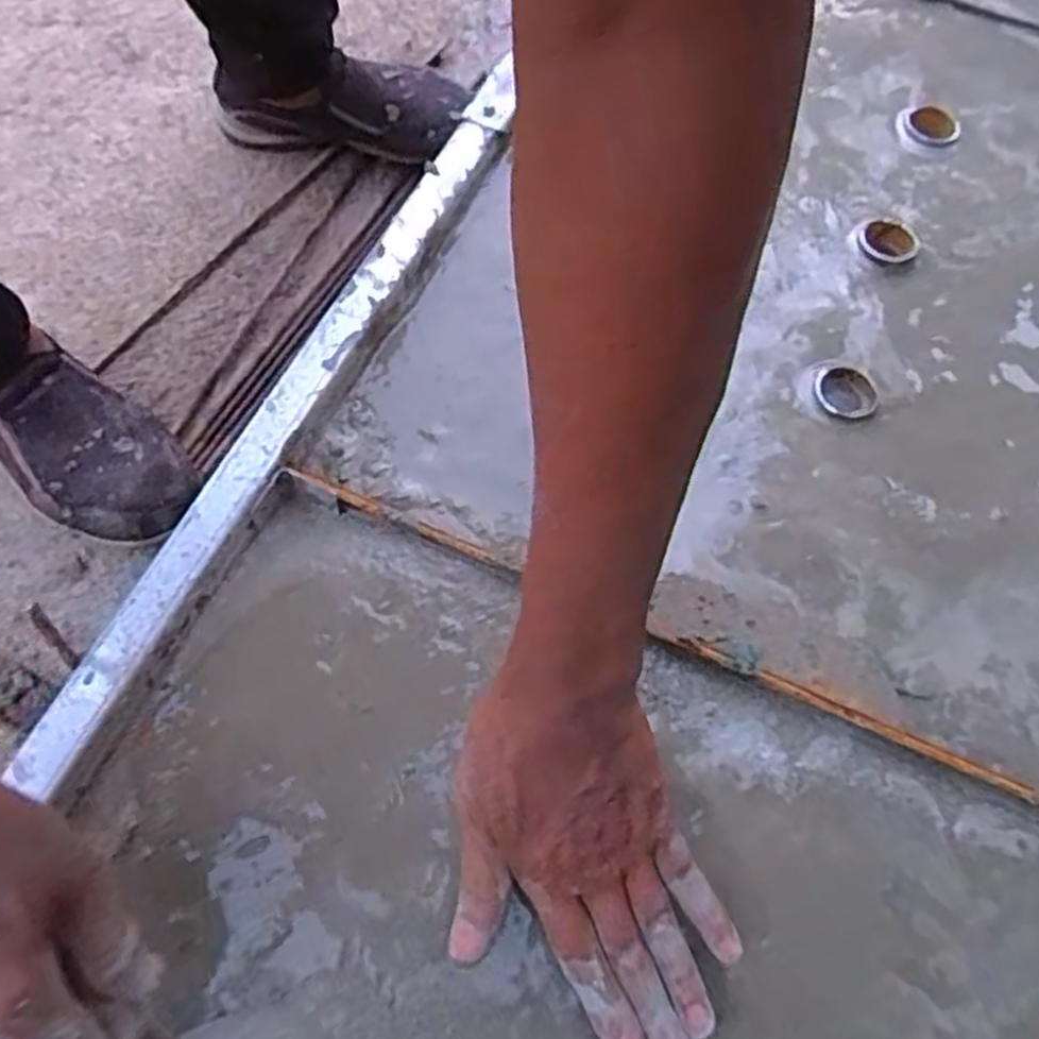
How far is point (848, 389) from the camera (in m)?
0.56
